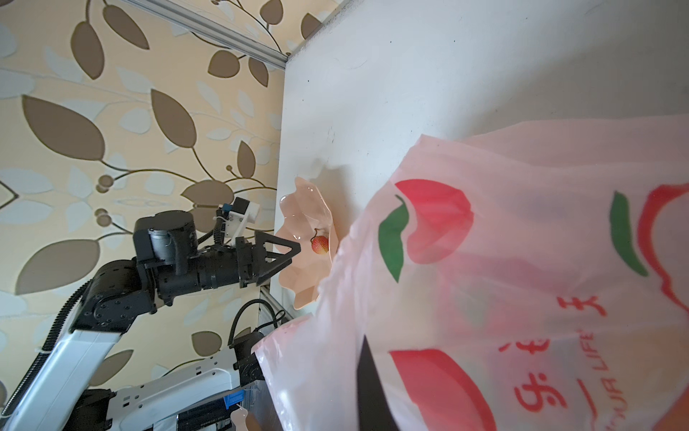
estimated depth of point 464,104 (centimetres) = 29
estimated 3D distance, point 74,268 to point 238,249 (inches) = 22
